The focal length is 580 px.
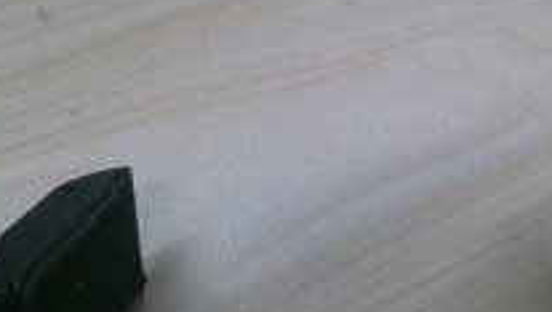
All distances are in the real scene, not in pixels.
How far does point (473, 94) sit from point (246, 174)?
50mm

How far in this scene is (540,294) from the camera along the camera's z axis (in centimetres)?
9.6

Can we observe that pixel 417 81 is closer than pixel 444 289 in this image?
No

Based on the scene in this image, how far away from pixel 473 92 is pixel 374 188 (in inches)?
1.24

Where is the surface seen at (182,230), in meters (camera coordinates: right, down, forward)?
(-0.017, 0.014, 0.106)

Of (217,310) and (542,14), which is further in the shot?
(542,14)

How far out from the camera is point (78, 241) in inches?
2.80

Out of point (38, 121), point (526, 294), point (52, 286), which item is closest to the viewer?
point (52, 286)

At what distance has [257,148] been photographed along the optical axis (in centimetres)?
11.4

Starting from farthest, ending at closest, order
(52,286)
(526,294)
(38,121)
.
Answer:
(38,121) > (526,294) > (52,286)

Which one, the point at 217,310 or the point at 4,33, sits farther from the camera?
the point at 4,33

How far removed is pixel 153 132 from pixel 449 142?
5.9 cm

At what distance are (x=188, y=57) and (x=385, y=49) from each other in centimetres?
4.3

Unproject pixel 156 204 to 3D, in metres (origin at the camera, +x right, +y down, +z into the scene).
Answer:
(-0.022, 0.009, 0.109)

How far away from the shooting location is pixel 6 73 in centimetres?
12.7

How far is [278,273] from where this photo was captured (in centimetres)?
10.1

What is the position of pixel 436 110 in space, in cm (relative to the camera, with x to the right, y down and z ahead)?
(3.3, -0.9, 11.7)

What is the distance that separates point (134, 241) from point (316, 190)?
0.037 meters

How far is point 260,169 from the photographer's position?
0.112 m

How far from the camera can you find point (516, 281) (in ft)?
0.321

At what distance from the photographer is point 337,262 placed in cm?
10.1

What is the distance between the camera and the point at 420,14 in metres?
0.130

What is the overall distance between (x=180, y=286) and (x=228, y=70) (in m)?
0.048
